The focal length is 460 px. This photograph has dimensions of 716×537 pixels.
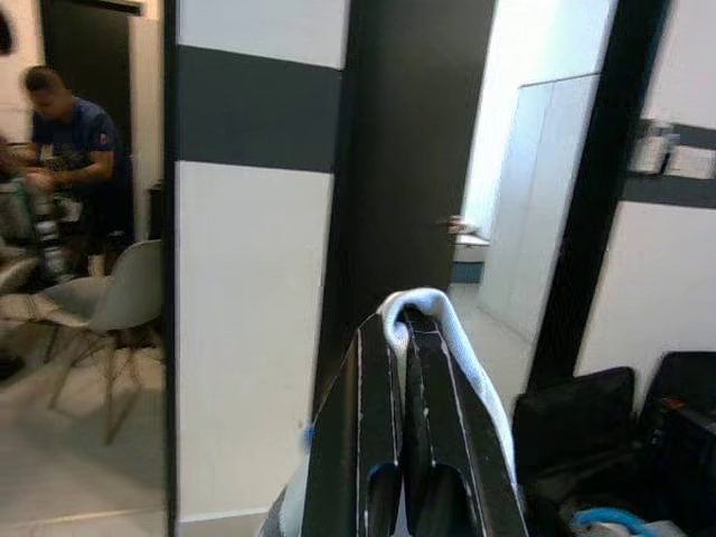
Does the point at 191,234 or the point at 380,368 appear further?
the point at 191,234

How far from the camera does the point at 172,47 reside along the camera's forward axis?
881 mm

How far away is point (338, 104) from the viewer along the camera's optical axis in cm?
100.6

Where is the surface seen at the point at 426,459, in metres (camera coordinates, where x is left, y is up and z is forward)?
(-0.010, -0.029, 0.069)

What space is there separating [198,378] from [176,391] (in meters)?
0.055

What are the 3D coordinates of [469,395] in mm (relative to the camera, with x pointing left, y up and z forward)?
(-19, -22, 80)

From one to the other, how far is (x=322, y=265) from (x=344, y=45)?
0.486 metres

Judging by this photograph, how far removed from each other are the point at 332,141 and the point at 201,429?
0.737 metres

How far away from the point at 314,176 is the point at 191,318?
418 mm

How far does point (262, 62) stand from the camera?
0.934 meters

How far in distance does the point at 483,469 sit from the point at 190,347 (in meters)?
1.045

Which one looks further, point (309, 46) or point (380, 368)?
point (309, 46)

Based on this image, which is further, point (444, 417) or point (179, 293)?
point (179, 293)

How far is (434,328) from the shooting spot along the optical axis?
9.6cm

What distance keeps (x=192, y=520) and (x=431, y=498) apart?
50.25 inches

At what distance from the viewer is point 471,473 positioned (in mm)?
67

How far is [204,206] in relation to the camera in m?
0.961

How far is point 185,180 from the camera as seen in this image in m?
0.938

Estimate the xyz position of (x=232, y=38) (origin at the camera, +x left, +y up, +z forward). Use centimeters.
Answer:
(25.4, 46.0, 89.9)

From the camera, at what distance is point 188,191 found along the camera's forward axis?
0.945 metres

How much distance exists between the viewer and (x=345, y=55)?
975 mm
